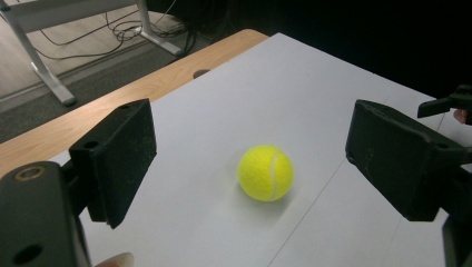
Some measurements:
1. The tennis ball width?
0.061 m.
